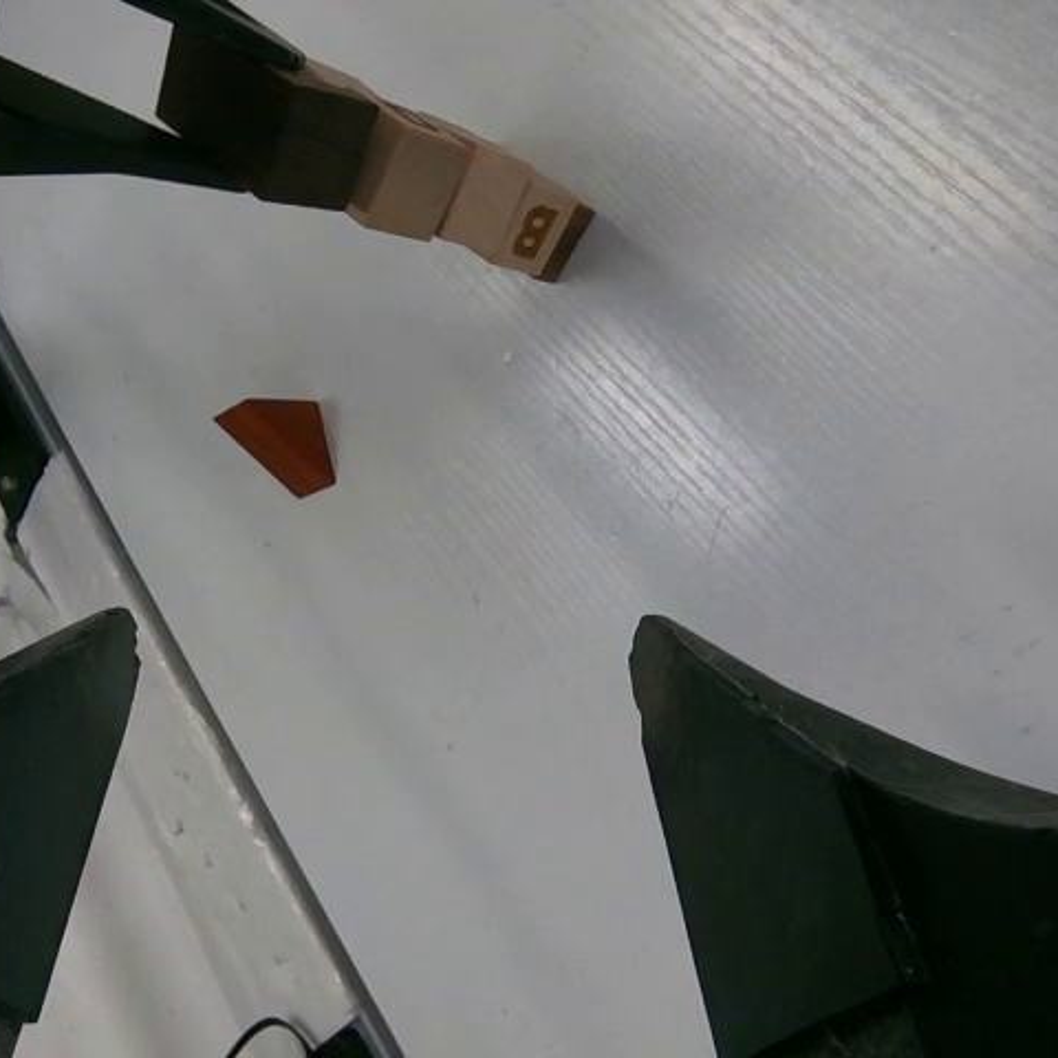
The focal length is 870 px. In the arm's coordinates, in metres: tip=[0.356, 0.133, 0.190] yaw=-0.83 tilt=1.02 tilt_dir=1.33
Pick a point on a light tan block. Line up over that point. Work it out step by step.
Light tan block: pixel (417, 164)
Spot straight below the gripper: (765, 545)
Offset right in the picture ≈ -0.064 m
Offset up in the picture ≈ 0.110 m
Picture right, in the arm's axes = (cos(yaw), sin(yaw)) = (cos(-0.83), sin(-0.83)) = (0.675, -0.738)
Picture up, in the arm's axes = (-sin(yaw), cos(yaw)) = (0.738, 0.675)
Move = offset right × picture right + offset up × picture up = -0.064 × (0.675, -0.738) + 0.110 × (0.738, 0.675) = (0.038, 0.121) m
New position = tip + move = (0.356, 0.133) + (0.038, 0.121) = (0.394, 0.254) m
Length of the move = √(0.038² + 0.121²) = 0.127 m
Lined up before the move (within 0.02 m)? 0.127 ≥ 0.02, so no
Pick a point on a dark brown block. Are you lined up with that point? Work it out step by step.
Dark brown block: pixel (294, 131)
Spot straight below the gripper: (765, 545)
Offset right in the picture ≈ -0.069 m
Offset up in the picture ≈ 0.110 m
Picture right, in the arm's axes = (cos(yaw), sin(yaw)) = (cos(-0.83), sin(-0.83)) = (0.675, -0.738)
Picture up, in the arm's axes = (-sin(yaw), cos(yaw)) = (0.738, 0.675)
Move = offset right × picture right + offset up × picture up = -0.069 × (0.675, -0.738) + 0.110 × (0.738, 0.675) = (0.035, 0.125) m
New position = tip + move = (0.356, 0.133) + (0.035, 0.125) = (0.391, 0.258) m
Length of the move = √(0.035² + 0.125²) = 0.130 m
Lined up (within 0.02 m)? 0.130 ≥ 0.02, so no
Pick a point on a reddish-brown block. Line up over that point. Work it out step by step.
Reddish-brown block: pixel (278, 430)
Spot straight below the gripper: (765, 545)
Offset right in the picture ≈ -0.215 m
Offset up in the picture ≈ 0.039 m
Picture right, in the arm's axes = (cos(yaw), sin(yaw)) = (cos(-0.83), sin(-0.83)) = (0.675, -0.738)
Picture up, in the arm's axes = (-sin(yaw), cos(yaw)) = (0.738, 0.675)
Move = offset right × picture right + offset up × picture up = -0.215 × (0.675, -0.738) + 0.039 × (0.738, 0.675) = (-0.116, 0.185) m
New position = tip + move = (0.356, 0.133) + (-0.116, 0.185) = (0.240, 0.318) m
Length of the move = √((-0.116)² + 0.185²) = 0.218 m
Lined up before the move (within 0.02 m)? 0.218 ≥ 0.02, so no
